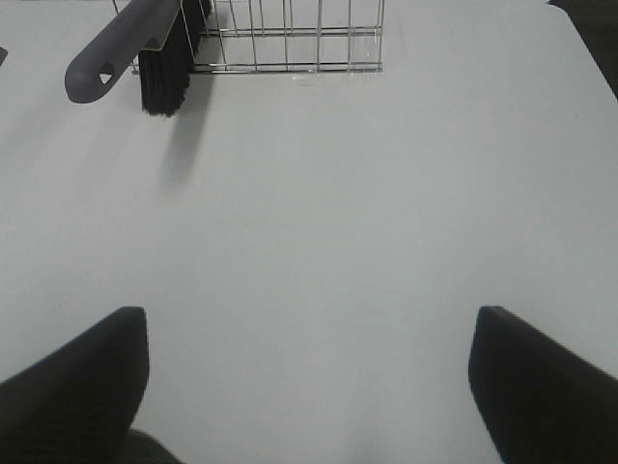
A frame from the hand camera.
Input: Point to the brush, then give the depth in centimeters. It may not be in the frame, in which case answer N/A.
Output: [126, 49], 36.8 centimeters
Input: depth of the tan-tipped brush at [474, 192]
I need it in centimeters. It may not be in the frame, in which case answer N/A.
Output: N/A
